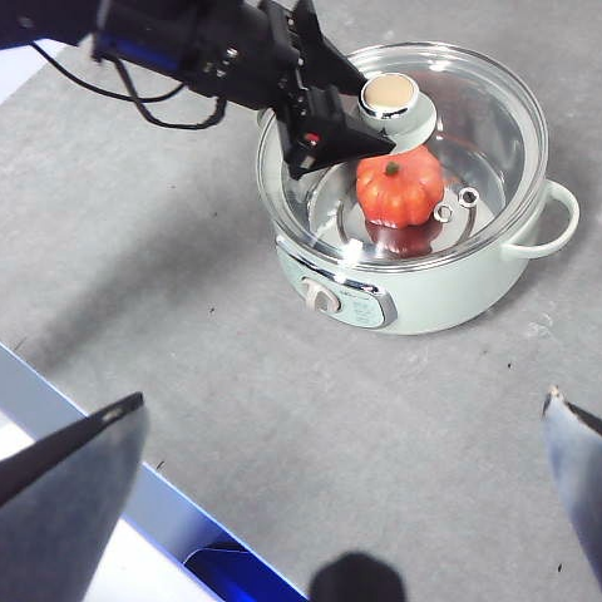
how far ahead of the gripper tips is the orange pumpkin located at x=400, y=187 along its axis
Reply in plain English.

Roughly 369mm ahead of the tips.

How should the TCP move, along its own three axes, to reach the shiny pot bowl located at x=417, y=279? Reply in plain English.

Move the gripper 53mm right, 67mm down and 287mm forward.

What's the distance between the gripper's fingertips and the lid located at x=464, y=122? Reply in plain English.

Around 448mm, I'd say.

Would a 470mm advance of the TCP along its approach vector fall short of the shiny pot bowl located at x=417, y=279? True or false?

false

